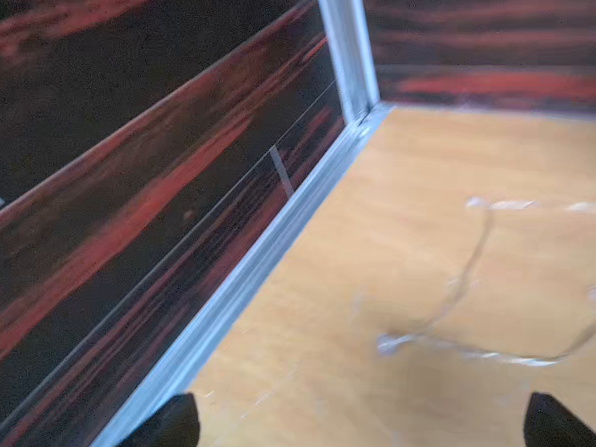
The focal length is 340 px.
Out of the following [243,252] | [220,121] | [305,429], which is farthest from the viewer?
[243,252]

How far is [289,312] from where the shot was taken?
316 mm

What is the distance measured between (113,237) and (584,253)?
0.406 meters

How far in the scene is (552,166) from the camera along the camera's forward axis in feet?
1.040

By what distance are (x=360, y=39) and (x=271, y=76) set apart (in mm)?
139

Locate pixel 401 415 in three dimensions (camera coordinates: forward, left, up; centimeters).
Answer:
(22.6, -7.2, -12.3)

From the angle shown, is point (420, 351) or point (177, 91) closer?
point (420, 351)

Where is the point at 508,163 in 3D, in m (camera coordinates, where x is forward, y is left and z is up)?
(0.342, -0.233, 0.062)

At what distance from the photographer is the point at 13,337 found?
0.296m

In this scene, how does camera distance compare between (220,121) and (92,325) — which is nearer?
(92,325)

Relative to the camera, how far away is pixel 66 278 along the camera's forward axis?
31.6 centimetres

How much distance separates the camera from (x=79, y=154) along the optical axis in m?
0.304

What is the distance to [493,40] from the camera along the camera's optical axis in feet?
1.205

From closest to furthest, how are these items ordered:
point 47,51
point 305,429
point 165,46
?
1. point 305,429
2. point 47,51
3. point 165,46

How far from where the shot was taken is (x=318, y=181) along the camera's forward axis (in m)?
0.474

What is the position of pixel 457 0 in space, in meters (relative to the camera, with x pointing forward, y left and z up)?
(0.362, -0.184, 0.240)

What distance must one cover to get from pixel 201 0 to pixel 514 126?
370 mm

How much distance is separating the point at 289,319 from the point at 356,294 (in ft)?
0.208

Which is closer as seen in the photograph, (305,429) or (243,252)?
(305,429)

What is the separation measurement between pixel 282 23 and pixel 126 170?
0.854ft

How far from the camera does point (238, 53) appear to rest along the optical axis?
40.0 centimetres

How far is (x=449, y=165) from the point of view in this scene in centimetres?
37.2

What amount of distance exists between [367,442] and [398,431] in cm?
2.1
